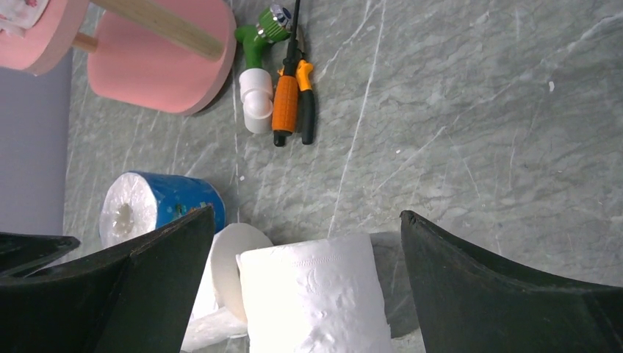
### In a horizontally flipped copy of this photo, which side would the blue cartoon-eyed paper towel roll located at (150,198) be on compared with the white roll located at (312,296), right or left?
right

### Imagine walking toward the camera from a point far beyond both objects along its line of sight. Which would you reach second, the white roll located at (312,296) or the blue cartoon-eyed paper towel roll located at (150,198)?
the white roll

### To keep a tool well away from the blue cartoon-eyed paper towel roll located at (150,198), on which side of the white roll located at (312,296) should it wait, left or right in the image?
right

